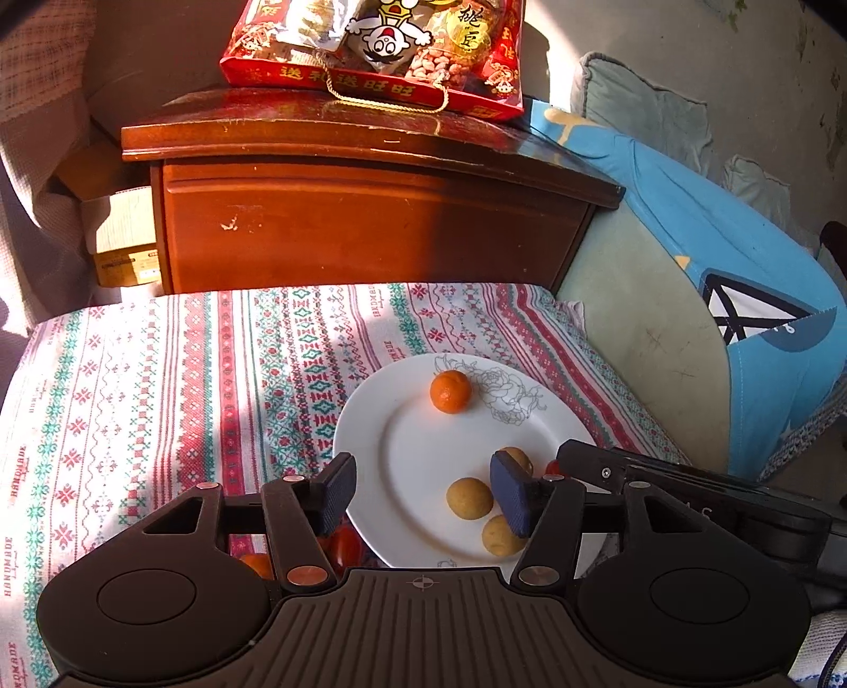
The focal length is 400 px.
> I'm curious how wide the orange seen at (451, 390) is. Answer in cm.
Roughly 3.1 centimetres
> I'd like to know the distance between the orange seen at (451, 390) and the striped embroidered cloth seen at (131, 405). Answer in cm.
Roughly 24.2 centimetres
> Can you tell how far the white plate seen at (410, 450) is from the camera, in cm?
Roughly 26.9 centimetres
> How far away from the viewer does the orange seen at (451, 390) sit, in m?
Roughly 0.287 metres
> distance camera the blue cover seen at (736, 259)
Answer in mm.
Roughly 262 millimetres
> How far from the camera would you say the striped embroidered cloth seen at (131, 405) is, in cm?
Roughly 23.1 centimetres
